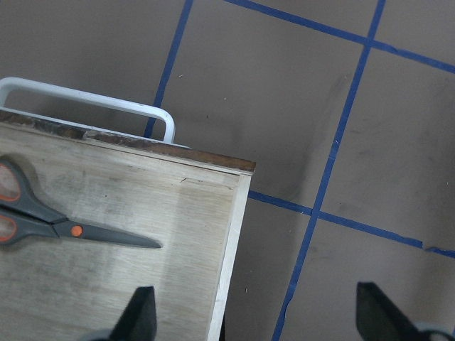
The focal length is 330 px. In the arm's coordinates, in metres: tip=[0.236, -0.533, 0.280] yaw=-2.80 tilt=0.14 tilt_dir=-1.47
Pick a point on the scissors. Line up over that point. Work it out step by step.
Scissors: pixel (25, 217)
Spot straight below the gripper: (239, 244)
Error right in the picture ≈ -0.201 m
Error up in the picture ≈ 0.024 m
Picture right, in the arm's axes = (cos(yaw), sin(yaw)) = (cos(-2.80), sin(-2.80)) = (-0.942, -0.335)
Picture up, in the arm's axes = (-sin(yaw), cos(yaw)) = (0.335, -0.942)
Move = error right × picture right + error up × picture up = -0.201 × (-0.942, -0.335) + 0.024 × (0.335, -0.942) = (0.197, 0.045) m
Target = tip + move = (0.236, -0.533) + (0.197, 0.045) = (0.433, -0.488) m
Length of the move = √(0.197² + 0.045²) = 0.202 m
Lined up already (within 0.02 m)? 0.202 ≥ 0.02, so no
